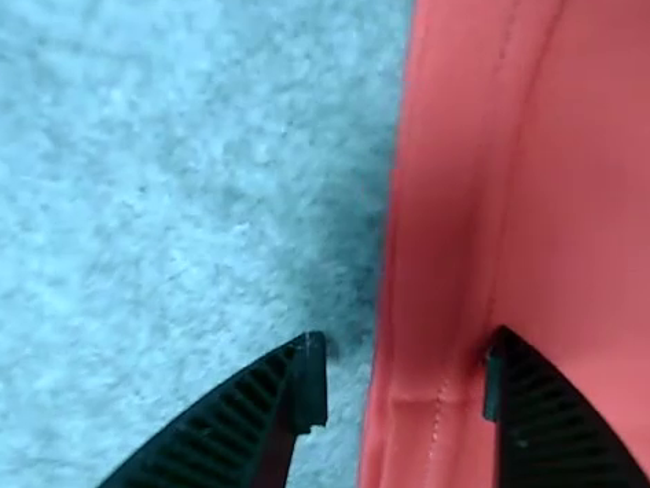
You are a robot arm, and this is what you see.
So how far away from us is the spot at <408, 309> in this picture? Give it in cm.
I'd estimate 11.7 centimetres.
Guess how far the spot at <422, 375> is from the lens. Give it in cm.
Estimated at 12.3 centimetres.
The spot at <469, 465> to the spot at <88, 319>, how far? Give it in cm.
About 8.4 centimetres apart.
distance from camera to the spot at <469, 465>? Give it in cm.
The camera is 13.3 centimetres from the spot at <469, 465>.
Give me the range from the camera to the spot at <276, 168>. Give it in cm.
10.8 centimetres from the camera.
From the camera, how far is the spot at <498, 352>? Give it in cm.
Depth: 11.2 centimetres.
Report the depth value at the spot at <101, 261>. Give it in cm.
About 11.7 centimetres from the camera.
How far away does the spot at <88, 319> sit from the point where this was shot? Give it in cm.
Close to 12.3 centimetres.
